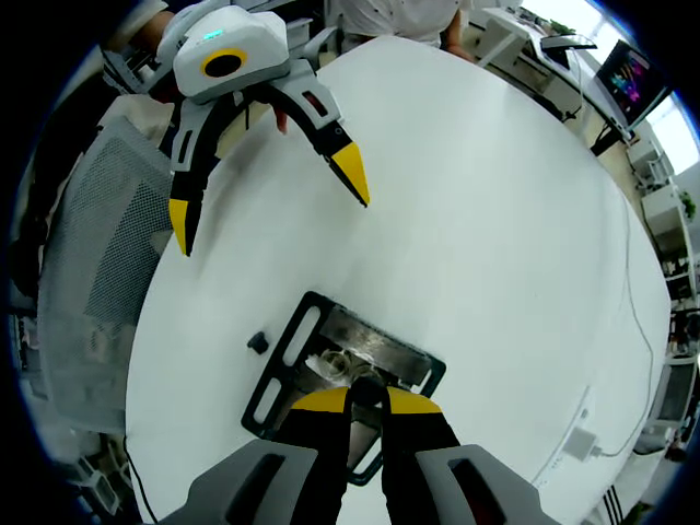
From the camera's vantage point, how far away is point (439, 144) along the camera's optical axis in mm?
221

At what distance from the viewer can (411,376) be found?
0.467 ft

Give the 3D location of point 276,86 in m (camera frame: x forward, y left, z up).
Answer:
(0.117, 0.061, 0.138)

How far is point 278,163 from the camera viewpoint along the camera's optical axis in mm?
213

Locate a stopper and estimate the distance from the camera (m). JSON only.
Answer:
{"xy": [366, 389], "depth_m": 0.118}

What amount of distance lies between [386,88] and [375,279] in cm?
26.3

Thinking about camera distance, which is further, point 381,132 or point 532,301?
point 381,132

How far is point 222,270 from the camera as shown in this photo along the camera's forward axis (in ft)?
0.639

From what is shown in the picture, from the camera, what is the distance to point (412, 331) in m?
0.191

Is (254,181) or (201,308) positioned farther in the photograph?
(254,181)

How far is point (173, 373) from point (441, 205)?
0.336m

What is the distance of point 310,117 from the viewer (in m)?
0.131

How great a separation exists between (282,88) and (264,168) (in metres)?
0.107

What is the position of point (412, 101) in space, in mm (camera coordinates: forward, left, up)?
(233, -67, 230)

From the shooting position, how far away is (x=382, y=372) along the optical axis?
143 mm

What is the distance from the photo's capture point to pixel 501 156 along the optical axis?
0.732 ft

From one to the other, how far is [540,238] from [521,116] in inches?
8.98

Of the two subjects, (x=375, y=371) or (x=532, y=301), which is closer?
(x=375, y=371)
